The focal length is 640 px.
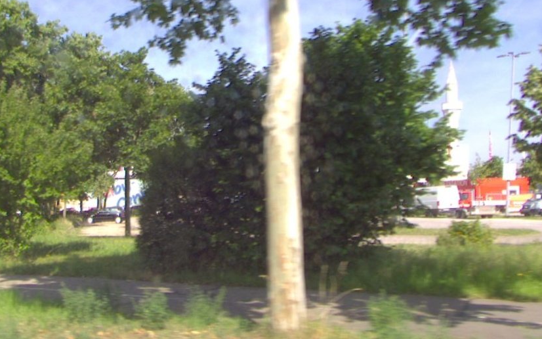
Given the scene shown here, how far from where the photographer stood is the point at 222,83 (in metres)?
13.2

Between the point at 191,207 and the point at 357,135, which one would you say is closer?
the point at 357,135

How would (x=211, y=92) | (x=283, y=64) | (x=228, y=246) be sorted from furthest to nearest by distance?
1. (x=228, y=246)
2. (x=211, y=92)
3. (x=283, y=64)

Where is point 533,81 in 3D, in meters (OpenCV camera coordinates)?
(7.07, -2.28, 20.06)

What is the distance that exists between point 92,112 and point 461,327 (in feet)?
59.4

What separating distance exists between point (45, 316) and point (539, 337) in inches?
232

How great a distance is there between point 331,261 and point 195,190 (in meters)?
3.24

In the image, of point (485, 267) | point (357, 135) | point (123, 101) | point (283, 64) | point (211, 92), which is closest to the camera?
point (283, 64)

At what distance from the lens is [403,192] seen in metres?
13.6

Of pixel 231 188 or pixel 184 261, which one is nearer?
pixel 231 188

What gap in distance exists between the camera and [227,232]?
13.8 meters

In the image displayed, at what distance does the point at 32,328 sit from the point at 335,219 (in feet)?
24.0

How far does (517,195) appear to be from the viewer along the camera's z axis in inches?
3033

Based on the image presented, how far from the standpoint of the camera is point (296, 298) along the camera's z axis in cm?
606

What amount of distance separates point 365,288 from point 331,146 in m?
2.54

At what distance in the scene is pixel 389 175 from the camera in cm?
1383

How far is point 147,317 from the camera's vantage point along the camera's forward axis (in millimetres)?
7574

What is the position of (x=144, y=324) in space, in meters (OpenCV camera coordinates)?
(-1.53, 1.81, 7.63)

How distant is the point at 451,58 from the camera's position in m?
9.34

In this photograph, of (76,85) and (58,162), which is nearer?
(58,162)

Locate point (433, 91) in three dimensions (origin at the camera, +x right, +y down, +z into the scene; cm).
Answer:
(332, -156, 1485)

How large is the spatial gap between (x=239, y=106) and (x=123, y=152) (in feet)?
33.2

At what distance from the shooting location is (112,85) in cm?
2436
